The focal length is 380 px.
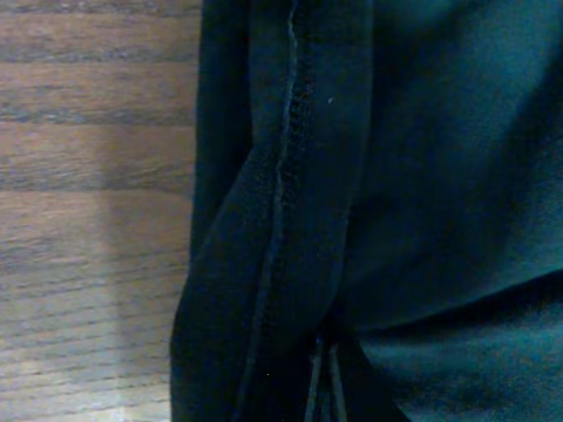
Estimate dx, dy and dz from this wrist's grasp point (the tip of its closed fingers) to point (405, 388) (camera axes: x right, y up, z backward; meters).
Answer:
(0.025, -0.015, -0.006)

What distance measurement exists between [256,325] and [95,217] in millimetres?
46

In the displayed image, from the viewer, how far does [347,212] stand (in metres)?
0.09

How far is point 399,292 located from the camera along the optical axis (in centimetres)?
9.7

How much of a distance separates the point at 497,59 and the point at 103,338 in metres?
0.12

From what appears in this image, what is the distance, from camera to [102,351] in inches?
3.86

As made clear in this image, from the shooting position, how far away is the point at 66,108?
0.295ft

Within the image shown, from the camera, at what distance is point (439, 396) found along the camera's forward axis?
102mm

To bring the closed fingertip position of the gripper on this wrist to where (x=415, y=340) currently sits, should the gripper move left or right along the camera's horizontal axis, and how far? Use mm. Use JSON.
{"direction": "right", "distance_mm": 27}

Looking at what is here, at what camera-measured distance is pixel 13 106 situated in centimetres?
9.0

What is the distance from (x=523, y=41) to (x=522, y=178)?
0.03m

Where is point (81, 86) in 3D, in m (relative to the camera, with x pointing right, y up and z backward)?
(-0.044, 0.028, -0.089)

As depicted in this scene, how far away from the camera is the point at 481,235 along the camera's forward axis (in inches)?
3.69

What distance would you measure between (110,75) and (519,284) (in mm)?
113

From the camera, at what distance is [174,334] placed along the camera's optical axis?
0.317 ft

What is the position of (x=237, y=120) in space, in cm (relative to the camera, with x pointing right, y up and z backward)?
(-1.0, 2.1, -9.0)

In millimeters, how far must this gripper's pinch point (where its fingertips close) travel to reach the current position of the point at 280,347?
9

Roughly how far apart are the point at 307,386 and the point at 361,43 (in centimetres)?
7.5

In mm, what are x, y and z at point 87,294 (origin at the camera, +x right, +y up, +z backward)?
(-46, -20, -96)

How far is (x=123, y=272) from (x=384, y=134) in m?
0.07

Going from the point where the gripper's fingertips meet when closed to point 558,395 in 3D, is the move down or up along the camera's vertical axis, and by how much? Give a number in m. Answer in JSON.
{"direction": "down", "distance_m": 0.020}

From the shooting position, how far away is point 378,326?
0.10 metres
